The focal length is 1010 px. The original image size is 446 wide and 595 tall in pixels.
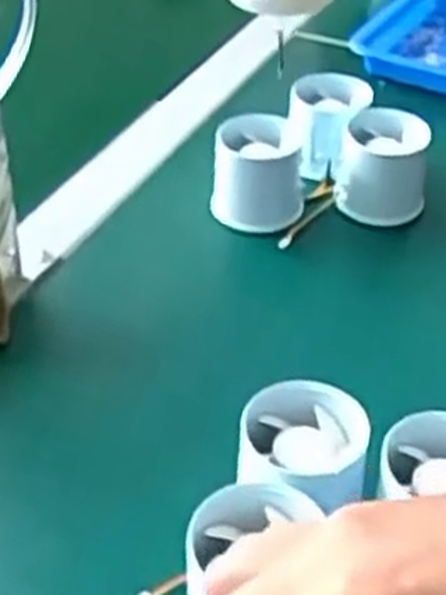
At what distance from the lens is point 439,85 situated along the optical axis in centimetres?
75.1

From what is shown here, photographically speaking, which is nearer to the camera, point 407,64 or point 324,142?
point 324,142

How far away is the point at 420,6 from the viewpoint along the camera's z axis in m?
0.849

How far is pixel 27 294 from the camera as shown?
0.563 meters

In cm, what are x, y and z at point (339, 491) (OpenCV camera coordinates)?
(4.5, 7.3, 39.9)

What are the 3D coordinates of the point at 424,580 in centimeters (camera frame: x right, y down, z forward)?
(5.1, 7.1, 26.5)

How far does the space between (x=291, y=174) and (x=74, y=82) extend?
87.8 cm

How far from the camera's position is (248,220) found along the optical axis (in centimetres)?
60.6

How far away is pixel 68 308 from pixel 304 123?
18.8 centimetres

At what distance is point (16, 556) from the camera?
0.441m

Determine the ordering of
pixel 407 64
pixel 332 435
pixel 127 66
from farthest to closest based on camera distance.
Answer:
pixel 127 66 → pixel 407 64 → pixel 332 435

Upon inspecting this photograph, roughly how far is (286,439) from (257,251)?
193 millimetres

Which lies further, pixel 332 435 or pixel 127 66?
pixel 127 66

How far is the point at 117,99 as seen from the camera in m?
1.443

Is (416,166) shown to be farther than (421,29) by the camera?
No

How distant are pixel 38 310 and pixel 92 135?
0.961 metres

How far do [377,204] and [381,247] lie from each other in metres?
0.027

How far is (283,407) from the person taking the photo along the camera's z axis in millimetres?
437

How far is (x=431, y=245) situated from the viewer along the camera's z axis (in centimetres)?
61.7

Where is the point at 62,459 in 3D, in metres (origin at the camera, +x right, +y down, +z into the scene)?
(-0.074, 0.074, 0.485)

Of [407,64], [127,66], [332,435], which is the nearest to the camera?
[332,435]

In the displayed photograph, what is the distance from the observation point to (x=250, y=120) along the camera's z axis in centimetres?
61.5

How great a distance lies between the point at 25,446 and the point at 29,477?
0.058ft
